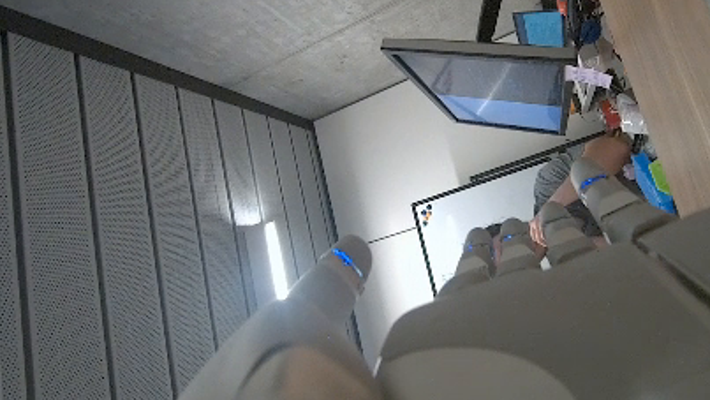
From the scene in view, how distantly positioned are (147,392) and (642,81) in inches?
64.72

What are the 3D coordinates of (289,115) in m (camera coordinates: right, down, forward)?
(-0.406, -0.518, 2.642)

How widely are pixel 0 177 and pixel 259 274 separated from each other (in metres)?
1.02

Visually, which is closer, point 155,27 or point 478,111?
point 478,111

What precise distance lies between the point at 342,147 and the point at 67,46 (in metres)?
1.54

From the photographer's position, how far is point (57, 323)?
1324mm

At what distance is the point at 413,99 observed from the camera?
100.61 inches

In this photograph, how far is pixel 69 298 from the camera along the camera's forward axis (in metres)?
1.36

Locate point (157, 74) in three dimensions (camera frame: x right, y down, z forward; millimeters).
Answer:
(-836, -507, 1833)

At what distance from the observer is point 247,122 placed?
2260mm

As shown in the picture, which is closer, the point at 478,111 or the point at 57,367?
the point at 478,111

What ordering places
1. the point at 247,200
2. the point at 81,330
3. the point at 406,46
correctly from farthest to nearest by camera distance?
the point at 247,200 → the point at 81,330 → the point at 406,46

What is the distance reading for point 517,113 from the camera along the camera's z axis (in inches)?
39.03

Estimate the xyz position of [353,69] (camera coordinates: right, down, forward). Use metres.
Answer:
(0.003, -0.698, 2.254)

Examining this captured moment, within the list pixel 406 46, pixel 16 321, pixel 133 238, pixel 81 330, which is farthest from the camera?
pixel 133 238

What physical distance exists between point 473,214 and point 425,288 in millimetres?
605

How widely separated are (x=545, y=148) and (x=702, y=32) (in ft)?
7.10

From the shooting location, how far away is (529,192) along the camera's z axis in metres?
1.99

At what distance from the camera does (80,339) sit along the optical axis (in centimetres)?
136.0

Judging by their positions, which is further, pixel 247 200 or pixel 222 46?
pixel 247 200

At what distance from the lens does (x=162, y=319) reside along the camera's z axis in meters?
1.59

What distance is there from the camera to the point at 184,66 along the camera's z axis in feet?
6.23

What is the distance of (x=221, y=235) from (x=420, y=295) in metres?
1.22
